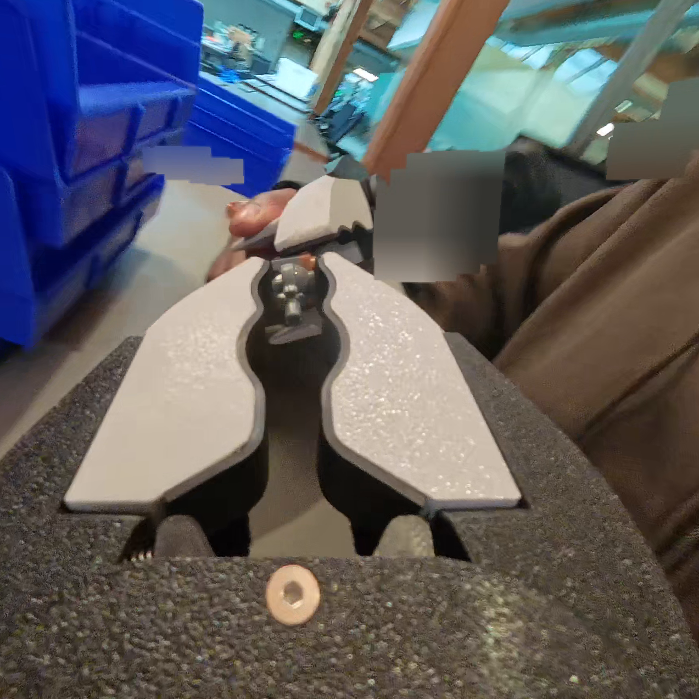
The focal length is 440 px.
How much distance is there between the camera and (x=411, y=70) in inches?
59.97

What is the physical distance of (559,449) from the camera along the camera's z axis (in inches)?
3.07

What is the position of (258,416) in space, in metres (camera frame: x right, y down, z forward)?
(-0.016, 0.011, 0.077)

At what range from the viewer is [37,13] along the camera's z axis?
105 millimetres

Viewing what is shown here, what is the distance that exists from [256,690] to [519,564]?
0.115 feet

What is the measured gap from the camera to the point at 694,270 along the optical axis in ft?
0.855

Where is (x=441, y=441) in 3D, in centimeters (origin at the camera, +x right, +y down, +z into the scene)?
(1.4, 1.4, 7.7)

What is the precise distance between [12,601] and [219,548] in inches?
5.53

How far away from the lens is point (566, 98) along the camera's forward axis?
387.3 centimetres

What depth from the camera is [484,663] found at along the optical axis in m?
0.051

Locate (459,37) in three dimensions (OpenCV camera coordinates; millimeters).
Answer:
(368, -1069, 1435)

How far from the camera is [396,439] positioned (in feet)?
0.249

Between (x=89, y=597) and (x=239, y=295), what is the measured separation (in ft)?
0.220

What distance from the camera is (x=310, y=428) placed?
10.60 inches

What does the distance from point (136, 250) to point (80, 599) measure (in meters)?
0.328

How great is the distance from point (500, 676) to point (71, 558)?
51mm

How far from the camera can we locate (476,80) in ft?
14.055
